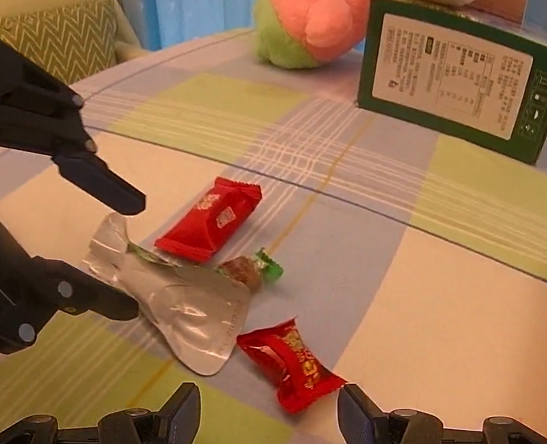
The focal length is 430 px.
Q1. If I'm looking through this camera, how far away is the small red candy located at (294, 361)? [millimeters]
A1. 194

Q2. distance the green box located at (463, 75) and the small red candy located at (294, 361)
[millimeters]
A2. 343

Q3. Is distance camera to the green box located at (463, 75) smaller than 700 millimetres? Answer yes or no.
A3. yes

